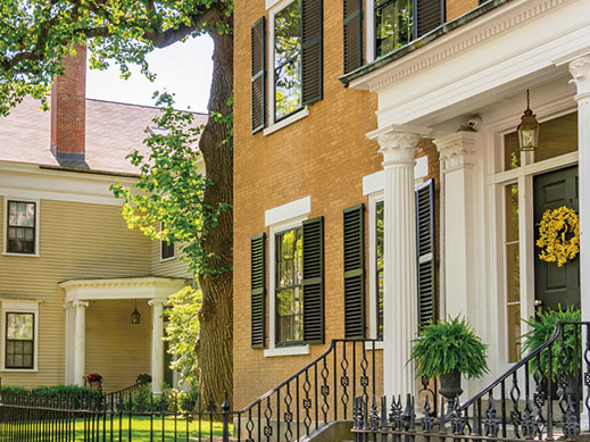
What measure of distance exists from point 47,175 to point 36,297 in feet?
12.5

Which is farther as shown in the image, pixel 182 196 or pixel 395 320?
pixel 182 196

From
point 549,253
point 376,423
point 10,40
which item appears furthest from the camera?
point 10,40

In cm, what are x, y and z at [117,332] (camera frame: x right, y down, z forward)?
(-573, 360, 3390)

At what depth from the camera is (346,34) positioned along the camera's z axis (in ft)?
47.0

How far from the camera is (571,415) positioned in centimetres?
682

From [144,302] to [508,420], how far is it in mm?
25057

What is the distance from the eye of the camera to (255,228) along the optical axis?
1648cm

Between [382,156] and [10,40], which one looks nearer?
[382,156]

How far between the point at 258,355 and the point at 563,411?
27.6 feet

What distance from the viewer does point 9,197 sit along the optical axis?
32.3 metres

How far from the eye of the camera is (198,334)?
2276 cm

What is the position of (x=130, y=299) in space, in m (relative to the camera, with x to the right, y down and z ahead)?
(-5.19, 2.47, 33.10)

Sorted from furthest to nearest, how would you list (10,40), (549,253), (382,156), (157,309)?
(157,309) > (10,40) > (382,156) > (549,253)

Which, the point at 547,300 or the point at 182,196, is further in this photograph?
the point at 182,196

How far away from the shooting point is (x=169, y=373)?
3240cm

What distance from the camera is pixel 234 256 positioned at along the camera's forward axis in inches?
673

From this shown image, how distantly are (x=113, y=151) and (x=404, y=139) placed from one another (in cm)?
2455

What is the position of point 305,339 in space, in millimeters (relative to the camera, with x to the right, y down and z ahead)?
(143, 1658, 14779)

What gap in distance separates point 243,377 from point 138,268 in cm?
1855

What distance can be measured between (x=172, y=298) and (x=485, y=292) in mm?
16872

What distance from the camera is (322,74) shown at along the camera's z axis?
48.8 feet

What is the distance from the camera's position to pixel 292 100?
16030 mm
